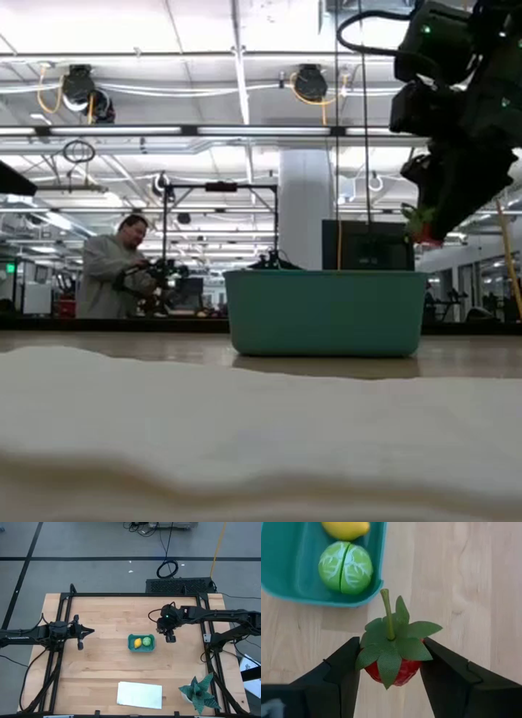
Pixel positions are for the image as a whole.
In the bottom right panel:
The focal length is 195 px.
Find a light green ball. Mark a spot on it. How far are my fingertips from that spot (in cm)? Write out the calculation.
Where the fingertips would meet: pixel (389, 644), depth ≈ 10.9 cm
Light green ball: pixel (345, 568), depth ≈ 17.3 cm
Ahead = object depth − fingertip depth = 17.3 − 10.9 = 6.4 cm
Right of the fingertips ≈ -3.2 cm
Down from the fingertips ≈ -5.7 cm
Straight-line distance = √(ahead² + right² + down²) = √(6.4² + (-3.2)² + (-5.7)²) = 9.1 cm
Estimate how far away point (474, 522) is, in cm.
23.5
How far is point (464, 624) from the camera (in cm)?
21.7
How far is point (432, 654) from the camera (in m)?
0.08
